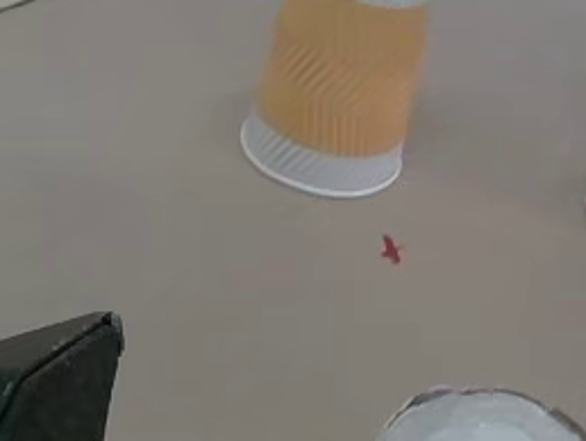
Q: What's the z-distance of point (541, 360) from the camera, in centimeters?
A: Measured from the camera, point (541, 360) is 31.9 centimetres away.
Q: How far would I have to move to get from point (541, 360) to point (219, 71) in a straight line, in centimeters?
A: The actual distance between point (541, 360) and point (219, 71) is close to 20.8 centimetres.
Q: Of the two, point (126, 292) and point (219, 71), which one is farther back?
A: Between point (126, 292) and point (219, 71), the one lying at greater depth is point (219, 71).
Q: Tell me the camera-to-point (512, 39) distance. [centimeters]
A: Seen from the camera, point (512, 39) lies at a depth of 52.8 centimetres.
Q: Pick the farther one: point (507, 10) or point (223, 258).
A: From the camera's viewpoint, the farther of point (507, 10) and point (223, 258) is point (507, 10).
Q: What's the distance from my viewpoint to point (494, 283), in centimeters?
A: The range from the camera to point (494, 283) is 35.1 centimetres.
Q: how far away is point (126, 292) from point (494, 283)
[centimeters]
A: Point (494, 283) and point (126, 292) sit about 14.3 centimetres from each other.
